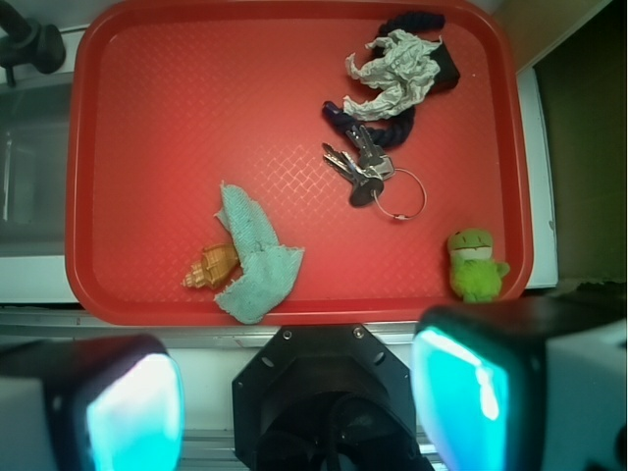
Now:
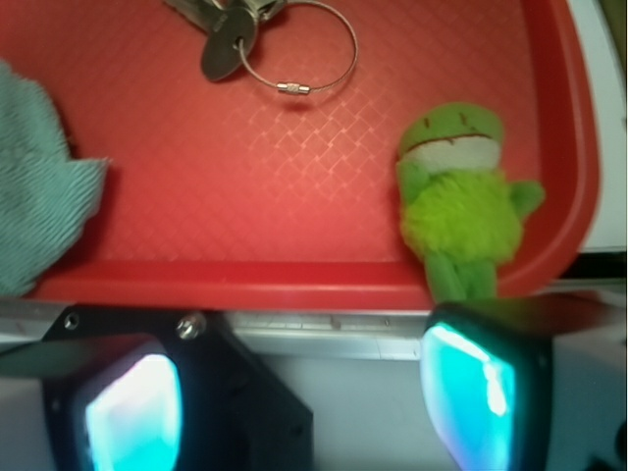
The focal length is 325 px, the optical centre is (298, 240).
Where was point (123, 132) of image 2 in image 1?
[307, 232]
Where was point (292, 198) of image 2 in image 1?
[396, 267]
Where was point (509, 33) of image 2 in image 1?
[493, 187]
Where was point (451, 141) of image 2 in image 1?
[475, 249]
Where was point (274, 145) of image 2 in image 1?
[387, 241]
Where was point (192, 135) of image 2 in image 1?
[346, 235]
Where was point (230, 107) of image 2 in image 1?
[364, 222]
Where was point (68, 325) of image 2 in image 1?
[285, 337]
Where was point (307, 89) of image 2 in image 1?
[407, 218]
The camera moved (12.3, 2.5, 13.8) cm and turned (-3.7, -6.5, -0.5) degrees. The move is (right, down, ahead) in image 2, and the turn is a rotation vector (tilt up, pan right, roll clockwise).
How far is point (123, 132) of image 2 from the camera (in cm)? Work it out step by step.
In image 1: (307, 232)
Lens distortion: small
Without the rotation = (307, 232) rotated by (3.7, 6.5, 0.5) degrees = (344, 211)
Shift in x = 344 - 123 = 221 px
Pixels from centre = 344 - 298 = 46 px
Depth = (focal length * move right - pixels from centre * move ahead) / shift = (325 * 12.3 - 46 * 13.8) / 221 = (3997.5 - 634.8) / 221 = 3362.7 / 221 = 15.2 cm
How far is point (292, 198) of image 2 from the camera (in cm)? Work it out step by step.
In image 1: (396, 267)
Lens distortion: small
Without the rotation = (396, 267) rotated by (3.7, 6.5, 0.5) degrees = (437, 248)
Shift in x = 437 - 292 = 145 px
Pixels from centre = 437 - 298 = 139 px
Depth = (focal length * move right - pixels from centre * move ahead) / shift = (325 * 12.3 - 139 * 13.8) / 145 = (3997.5 - 1918.2) / 145 = 2079.3 / 145 = 14.3 cm
